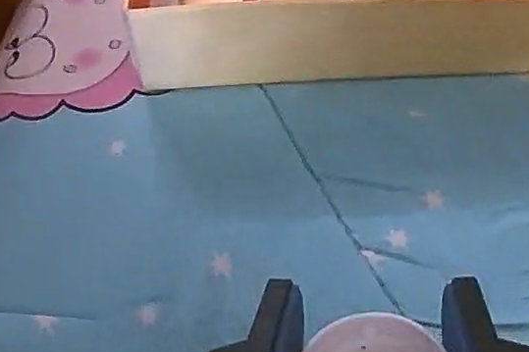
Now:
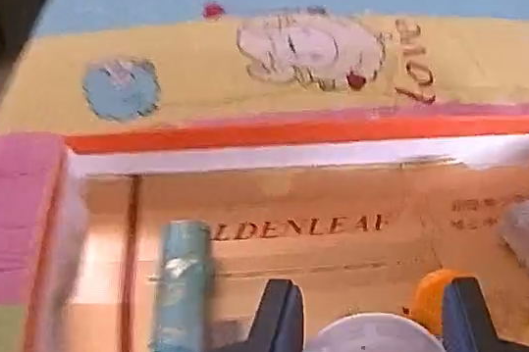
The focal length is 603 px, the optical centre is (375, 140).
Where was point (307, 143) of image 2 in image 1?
out of view
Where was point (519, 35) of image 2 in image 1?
out of view
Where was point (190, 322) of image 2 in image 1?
out of view
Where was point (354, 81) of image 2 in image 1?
out of view
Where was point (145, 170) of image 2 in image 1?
out of view
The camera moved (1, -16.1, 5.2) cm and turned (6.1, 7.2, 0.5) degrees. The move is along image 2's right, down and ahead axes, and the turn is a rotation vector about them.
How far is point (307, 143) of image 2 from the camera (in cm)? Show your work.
Same point in image 1: out of view, so can't triangulate
Estimated depth ≈ 32.0 cm
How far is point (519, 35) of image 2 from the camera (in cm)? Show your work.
Same point in image 1: out of view, so can't triangulate
Estimated depth ≈ 50.5 cm
